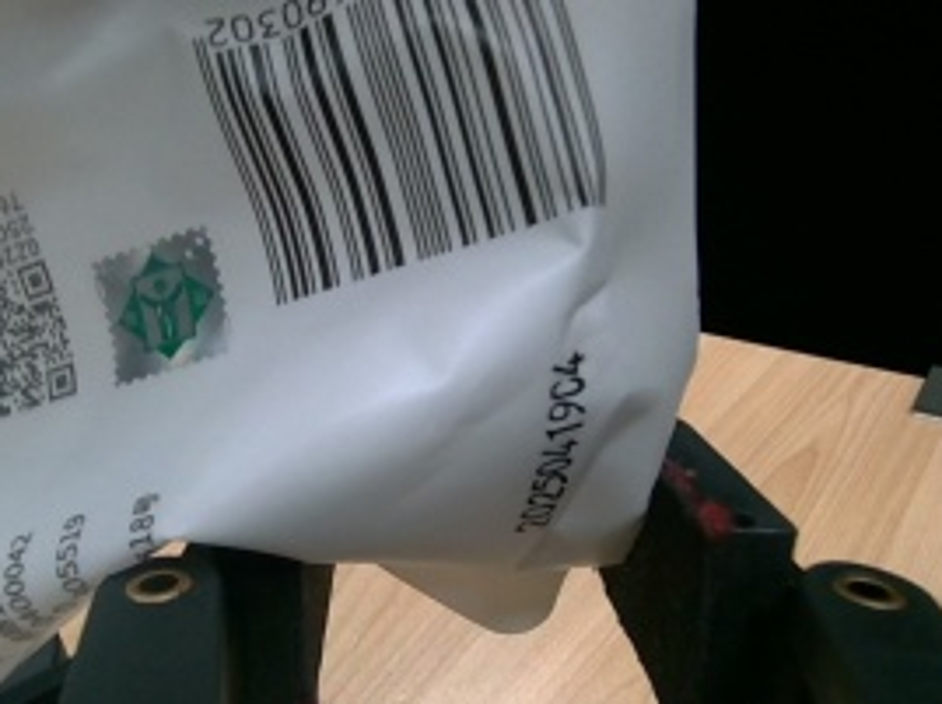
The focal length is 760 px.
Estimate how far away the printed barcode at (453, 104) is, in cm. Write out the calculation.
Physical size ≈ 2.7 cm
Endpoints: (244, 170), (578, 66)
Apparent size = √((578 − 244)² + (170 − 66)²) = 350 px
Depth = focal length × physical size / apparent size = 760 × 2.7 / 350 = 5.9 cm
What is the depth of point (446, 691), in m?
0.22
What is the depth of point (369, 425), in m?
0.06
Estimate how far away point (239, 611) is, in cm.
7.3
